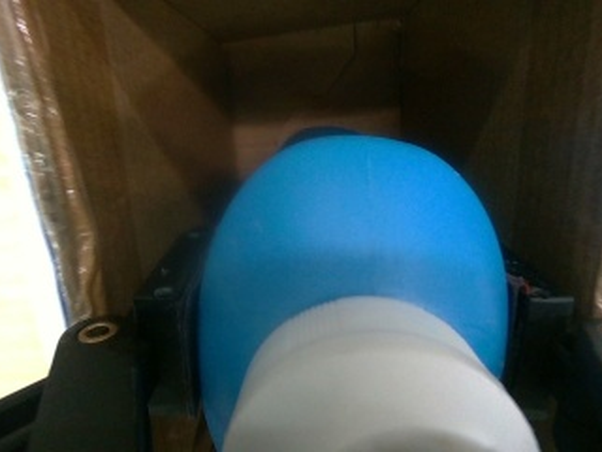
The z-distance from the camera to the spot at pixel (330, 257) is 7 centimetres.
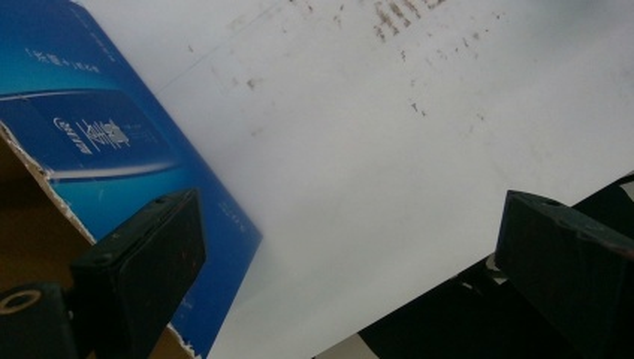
The z-distance from the camera to the spot at pixel (59, 204) is 13 centimetres.
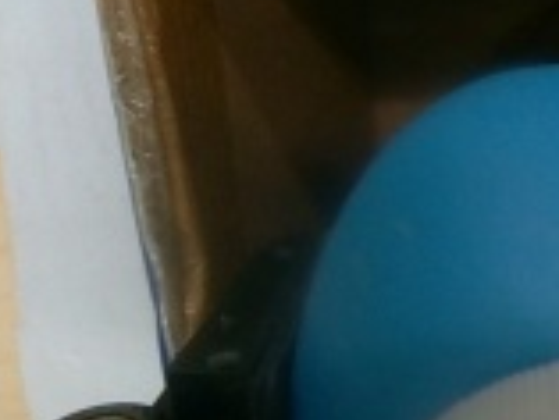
The z-distance from the camera to the spot at pixel (539, 58) is 24 centimetres.
